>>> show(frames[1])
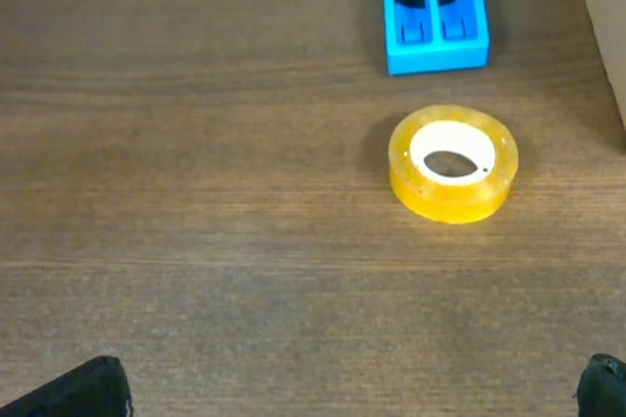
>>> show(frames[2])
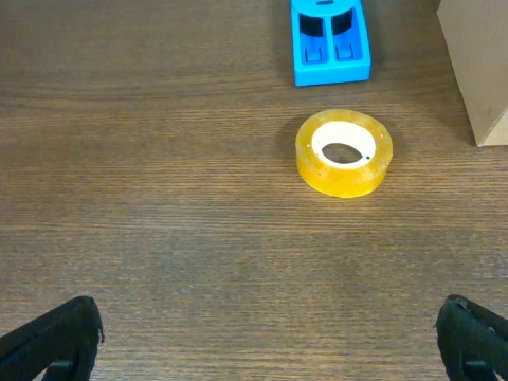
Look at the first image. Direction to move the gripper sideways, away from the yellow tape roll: left.
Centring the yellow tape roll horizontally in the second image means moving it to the left.
